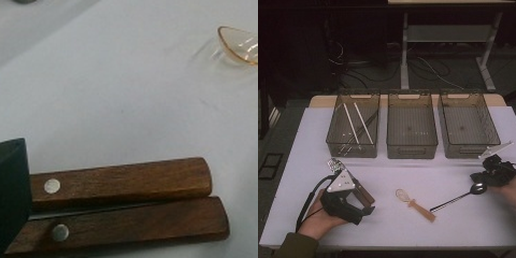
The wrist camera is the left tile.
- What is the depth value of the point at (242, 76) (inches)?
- approximately 6.5 in
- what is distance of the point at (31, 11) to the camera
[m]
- approximately 0.192 m
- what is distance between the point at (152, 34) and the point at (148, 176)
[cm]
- approximately 10.1 cm
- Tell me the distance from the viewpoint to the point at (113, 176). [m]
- approximately 0.118 m
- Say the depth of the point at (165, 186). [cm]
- approximately 11.5 cm
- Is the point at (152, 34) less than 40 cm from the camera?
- yes
